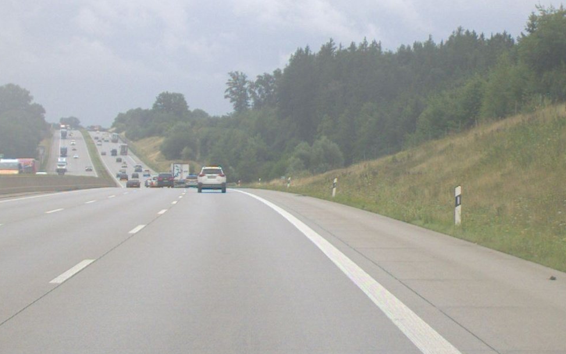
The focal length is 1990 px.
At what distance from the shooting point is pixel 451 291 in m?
23.6

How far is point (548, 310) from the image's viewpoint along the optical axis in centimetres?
2046

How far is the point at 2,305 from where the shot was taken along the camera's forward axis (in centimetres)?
2048

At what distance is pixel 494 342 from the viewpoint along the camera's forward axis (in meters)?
17.0
